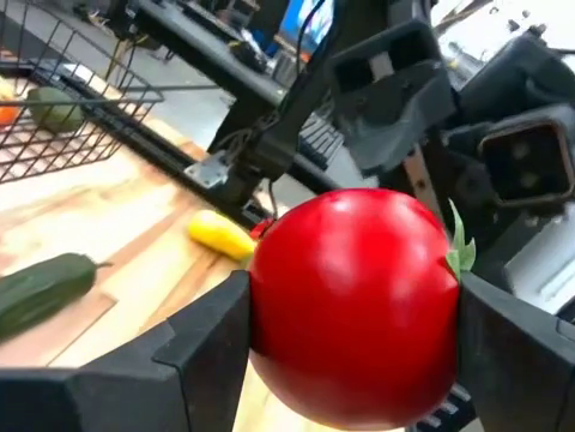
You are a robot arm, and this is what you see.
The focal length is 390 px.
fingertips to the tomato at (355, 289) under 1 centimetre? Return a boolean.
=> False
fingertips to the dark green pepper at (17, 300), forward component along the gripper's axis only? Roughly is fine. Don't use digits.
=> Fifteen centimetres.
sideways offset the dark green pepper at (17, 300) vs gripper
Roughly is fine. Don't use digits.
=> Left by twenty-three centimetres.
